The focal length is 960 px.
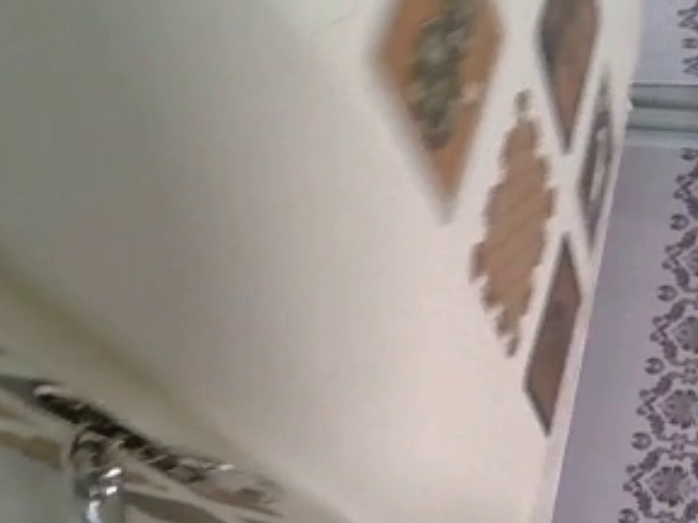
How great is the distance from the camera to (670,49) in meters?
0.715

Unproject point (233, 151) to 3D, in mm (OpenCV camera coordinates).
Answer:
(-11, -10, 96)

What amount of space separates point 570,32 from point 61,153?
0.146 meters

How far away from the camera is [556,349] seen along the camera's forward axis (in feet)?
0.724

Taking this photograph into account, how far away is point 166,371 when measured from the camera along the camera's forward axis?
0.295ft

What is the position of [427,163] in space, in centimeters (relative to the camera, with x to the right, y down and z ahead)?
(1.1, -1.4, 13.8)

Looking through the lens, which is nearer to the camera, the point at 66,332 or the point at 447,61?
the point at 66,332

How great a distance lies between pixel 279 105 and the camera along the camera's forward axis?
102 millimetres

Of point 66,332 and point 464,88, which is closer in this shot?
point 66,332

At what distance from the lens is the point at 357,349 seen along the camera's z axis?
0.124 metres

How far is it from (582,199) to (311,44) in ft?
0.439

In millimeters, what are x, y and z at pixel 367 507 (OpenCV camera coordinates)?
(3, 35, 132)

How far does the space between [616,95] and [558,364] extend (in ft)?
0.247

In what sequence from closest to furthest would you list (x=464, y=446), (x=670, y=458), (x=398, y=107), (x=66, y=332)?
(x=66, y=332) → (x=398, y=107) → (x=464, y=446) → (x=670, y=458)

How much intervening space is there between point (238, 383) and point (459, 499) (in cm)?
8.1

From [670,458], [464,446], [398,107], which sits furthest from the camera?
[670,458]

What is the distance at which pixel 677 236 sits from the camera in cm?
74.3

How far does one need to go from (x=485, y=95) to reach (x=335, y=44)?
51 millimetres

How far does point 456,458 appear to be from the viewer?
16.4 cm

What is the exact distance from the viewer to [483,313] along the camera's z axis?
0.168m

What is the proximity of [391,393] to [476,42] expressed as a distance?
56 mm

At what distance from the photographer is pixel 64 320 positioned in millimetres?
80

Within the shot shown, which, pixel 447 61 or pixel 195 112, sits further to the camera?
pixel 447 61
